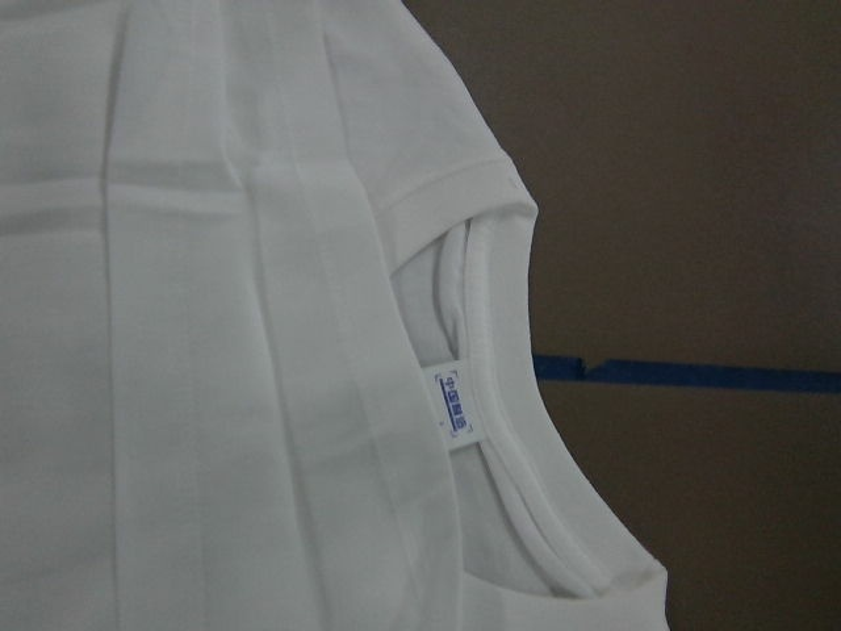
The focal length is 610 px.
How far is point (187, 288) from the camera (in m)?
0.202
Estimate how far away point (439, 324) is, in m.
0.226
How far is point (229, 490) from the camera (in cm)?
18.9
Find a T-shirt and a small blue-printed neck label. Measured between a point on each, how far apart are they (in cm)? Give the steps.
T-shirt: at (276, 423), depth ~ 19.9 cm
Small blue-printed neck label: at (451, 387), depth ~ 22.0 cm
Offset in the image plane ~ 5.9 cm
Depth offset = 22.0 - 19.9 = 2.1 cm
Straight-line distance = sqrt(offset in the image plane**2 + depth offset**2) = sqrt(5.9**2 + 2.1**2) = 6.3 cm
